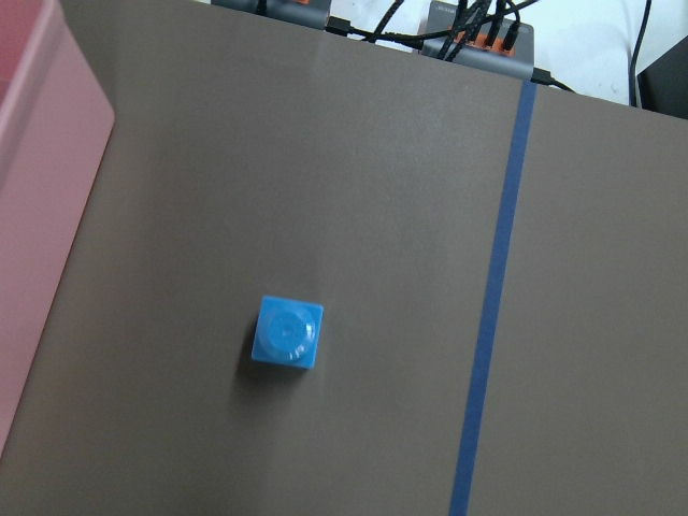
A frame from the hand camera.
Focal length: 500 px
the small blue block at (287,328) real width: 30mm.
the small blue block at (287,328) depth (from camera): 238mm.
